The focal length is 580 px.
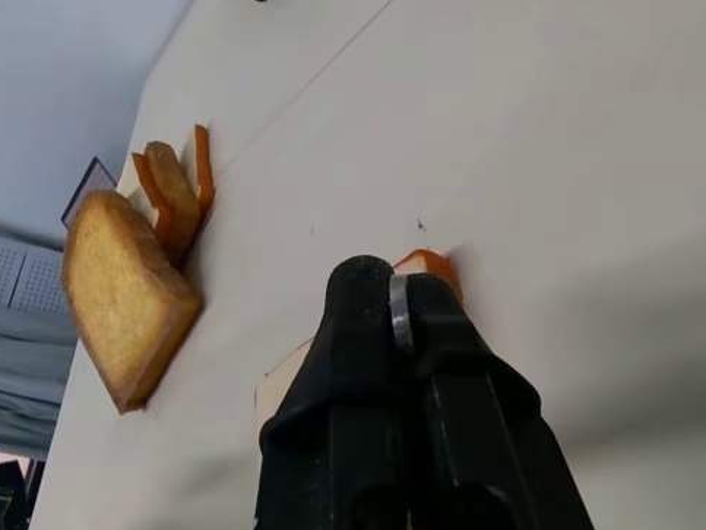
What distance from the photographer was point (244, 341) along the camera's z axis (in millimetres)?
290

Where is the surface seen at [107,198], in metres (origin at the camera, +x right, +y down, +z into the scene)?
(-0.169, -0.046, 0.389)

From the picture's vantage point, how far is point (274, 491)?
0.060 metres

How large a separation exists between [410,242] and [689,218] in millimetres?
92

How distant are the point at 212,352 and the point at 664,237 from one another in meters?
0.243

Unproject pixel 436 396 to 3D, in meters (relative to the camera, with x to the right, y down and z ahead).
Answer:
(0.009, 0.015, 0.065)

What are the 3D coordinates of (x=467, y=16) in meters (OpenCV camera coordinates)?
(0.042, -0.092, 0.215)

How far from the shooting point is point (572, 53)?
0.171 metres

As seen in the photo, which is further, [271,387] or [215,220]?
[215,220]

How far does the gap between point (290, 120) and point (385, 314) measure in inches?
10.48

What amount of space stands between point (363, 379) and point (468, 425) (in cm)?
1.2

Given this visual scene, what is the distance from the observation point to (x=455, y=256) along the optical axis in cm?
18.4

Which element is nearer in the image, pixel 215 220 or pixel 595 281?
pixel 595 281

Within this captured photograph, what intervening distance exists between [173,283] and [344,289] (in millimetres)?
286

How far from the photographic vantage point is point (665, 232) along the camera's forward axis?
13.4 cm

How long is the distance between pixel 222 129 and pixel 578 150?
327 mm

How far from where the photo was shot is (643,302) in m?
0.134

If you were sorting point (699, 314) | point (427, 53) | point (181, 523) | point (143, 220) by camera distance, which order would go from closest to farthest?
1. point (699, 314)
2. point (427, 53)
3. point (181, 523)
4. point (143, 220)

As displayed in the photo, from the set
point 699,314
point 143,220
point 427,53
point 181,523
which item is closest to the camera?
point 699,314

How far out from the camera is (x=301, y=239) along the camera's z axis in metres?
0.272

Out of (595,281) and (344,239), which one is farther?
(344,239)

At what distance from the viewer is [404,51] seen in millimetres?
245

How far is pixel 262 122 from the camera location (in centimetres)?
36.8
